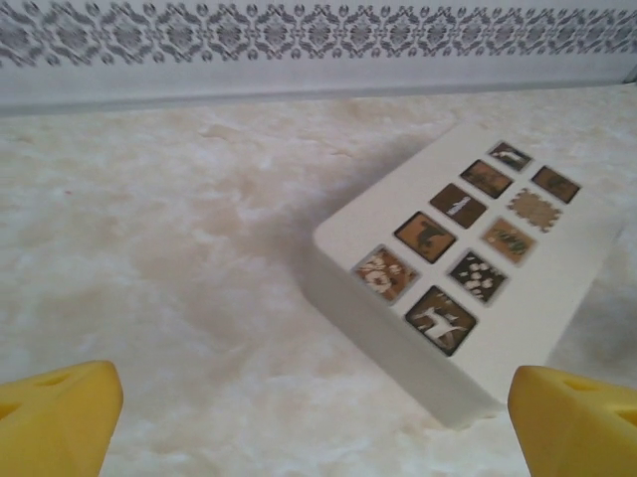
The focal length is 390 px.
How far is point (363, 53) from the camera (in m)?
0.561
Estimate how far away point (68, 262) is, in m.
0.350
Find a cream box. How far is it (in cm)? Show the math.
Pixel: (537, 318)
Opposite edges: (380, 181), (556, 342)
Span in the image = √((556 − 380)² + (342 − 181)²) = 239 px
Actual span ≈ 17.8 cm
Distance = focal length × actual span ÷ span in the image = 390 × 17.8 ÷ 239 = 29.0 cm
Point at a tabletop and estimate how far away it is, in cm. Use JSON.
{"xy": [149, 248], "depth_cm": 36.9}
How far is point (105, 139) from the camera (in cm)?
45.1
